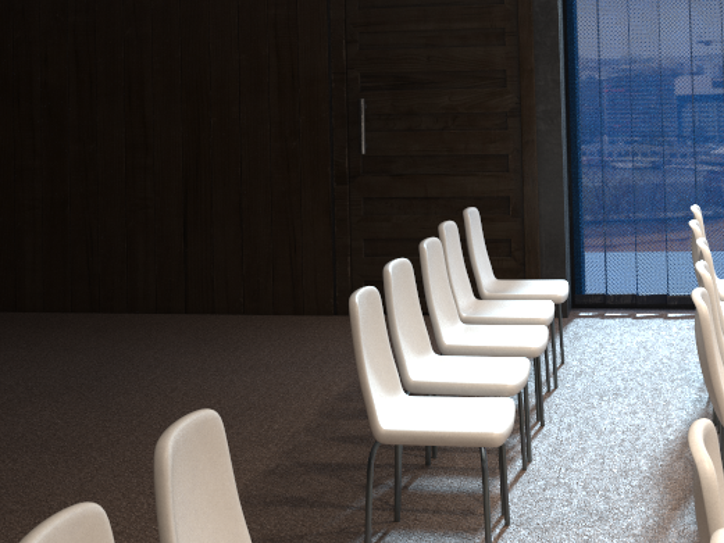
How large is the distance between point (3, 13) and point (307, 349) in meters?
3.46

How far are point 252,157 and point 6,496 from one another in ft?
12.1

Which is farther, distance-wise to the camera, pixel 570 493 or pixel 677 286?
pixel 677 286

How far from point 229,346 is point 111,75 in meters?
2.25

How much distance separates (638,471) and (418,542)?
1.12 meters

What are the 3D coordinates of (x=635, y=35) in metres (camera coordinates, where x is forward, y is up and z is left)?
(7.95, 1.55, -1.83)

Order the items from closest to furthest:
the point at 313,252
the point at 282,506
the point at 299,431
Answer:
the point at 282,506 → the point at 299,431 → the point at 313,252

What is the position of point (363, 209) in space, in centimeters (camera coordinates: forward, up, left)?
(846, 43, -1)

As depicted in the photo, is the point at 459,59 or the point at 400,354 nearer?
the point at 400,354

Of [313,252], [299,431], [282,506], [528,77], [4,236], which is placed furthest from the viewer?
[4,236]

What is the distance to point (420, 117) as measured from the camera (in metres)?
8.25

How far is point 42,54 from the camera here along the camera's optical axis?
8.81 metres

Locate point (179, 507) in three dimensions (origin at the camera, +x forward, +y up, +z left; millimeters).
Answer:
(2925, -510, 400)

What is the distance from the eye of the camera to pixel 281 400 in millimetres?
6535

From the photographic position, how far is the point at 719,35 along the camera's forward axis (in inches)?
309

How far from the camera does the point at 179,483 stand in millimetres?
2935

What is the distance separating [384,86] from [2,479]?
3.82 metres

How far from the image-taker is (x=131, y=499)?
17.1ft

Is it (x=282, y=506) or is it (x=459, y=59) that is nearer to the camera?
(x=282, y=506)

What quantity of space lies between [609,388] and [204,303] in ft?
10.9

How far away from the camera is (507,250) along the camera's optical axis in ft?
27.1

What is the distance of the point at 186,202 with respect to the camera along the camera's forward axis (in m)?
8.71

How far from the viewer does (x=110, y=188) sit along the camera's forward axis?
883cm
